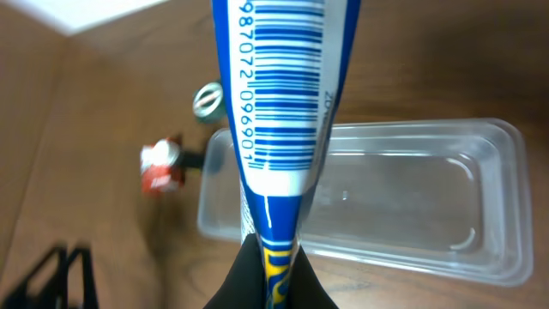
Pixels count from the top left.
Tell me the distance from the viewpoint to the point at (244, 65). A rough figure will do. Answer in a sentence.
I'd estimate 61 millimetres.
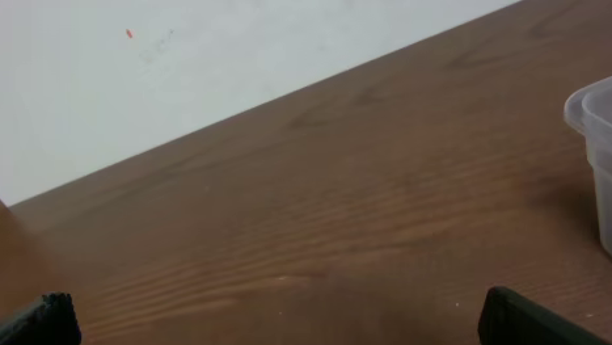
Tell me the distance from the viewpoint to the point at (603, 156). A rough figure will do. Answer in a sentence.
I'd estimate 219 millimetres.
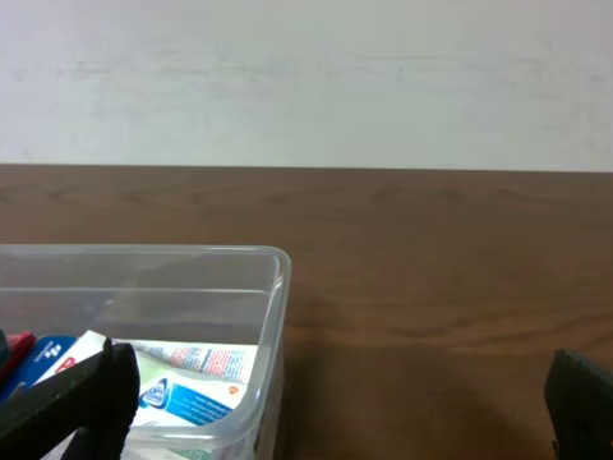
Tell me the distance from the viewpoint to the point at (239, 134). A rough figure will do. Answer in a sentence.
I'd estimate 626 millimetres.
